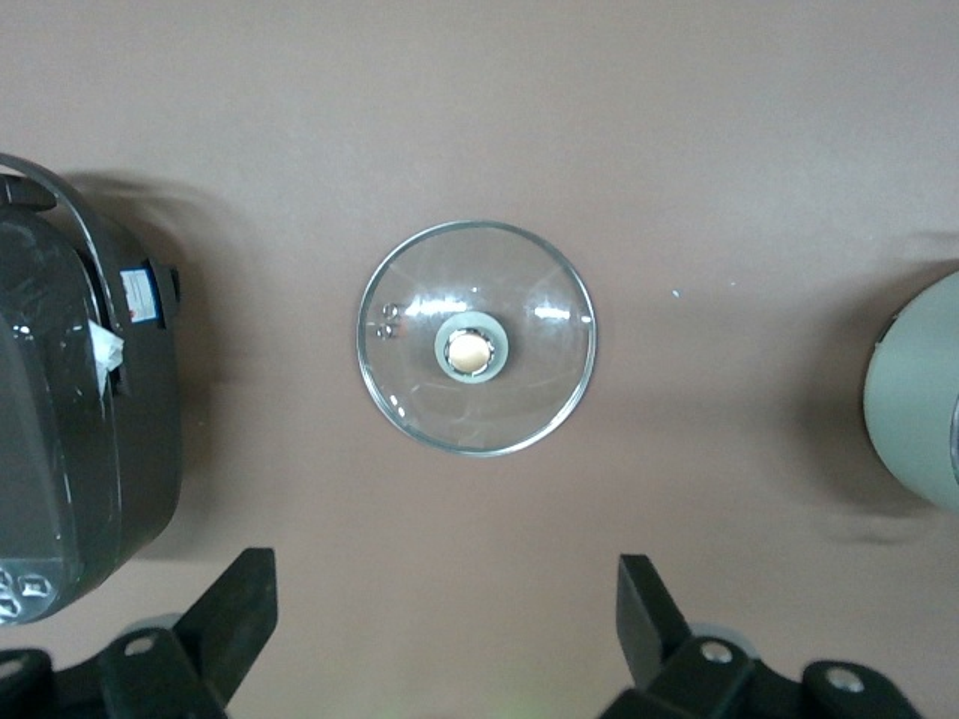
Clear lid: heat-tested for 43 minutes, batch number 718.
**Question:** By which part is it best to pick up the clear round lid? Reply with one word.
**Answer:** Knob

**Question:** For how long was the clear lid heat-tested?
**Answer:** The clear lid was heat-tested for 43 minutes.

**Question:** I need to line up with the point seen at (75, 435). How far sideways? (in meters) Digits only. Count right as positive.
**Answer:** -0.303

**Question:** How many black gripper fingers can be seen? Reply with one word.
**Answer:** Two

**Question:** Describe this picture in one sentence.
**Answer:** A round clear lid with a pale knob lies on a plain beige surface, with a dark glossy appliance on the left, a pale green rounded object on the right and two black gripper fingers at the bottom.

